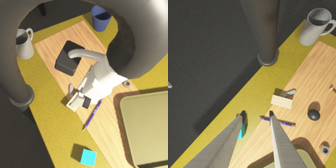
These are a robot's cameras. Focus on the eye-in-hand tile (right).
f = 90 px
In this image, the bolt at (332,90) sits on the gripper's right.
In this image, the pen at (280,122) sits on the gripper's right.
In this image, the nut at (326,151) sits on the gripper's right.
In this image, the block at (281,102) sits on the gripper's right.
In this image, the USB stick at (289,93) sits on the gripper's right.
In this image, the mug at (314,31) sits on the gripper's right.
